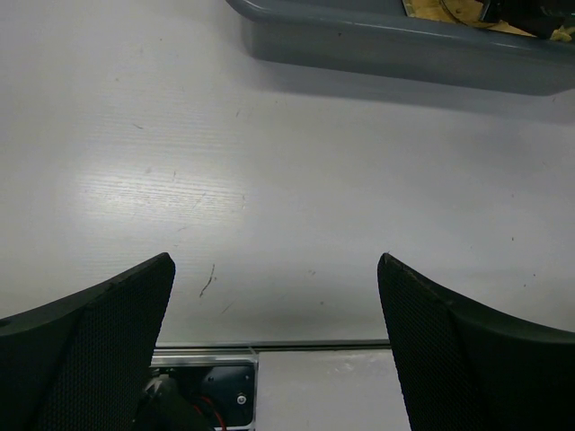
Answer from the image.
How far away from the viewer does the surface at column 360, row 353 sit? 43.3 cm.
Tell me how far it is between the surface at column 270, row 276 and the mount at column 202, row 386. 14.6 cm.
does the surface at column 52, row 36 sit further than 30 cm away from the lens Yep.
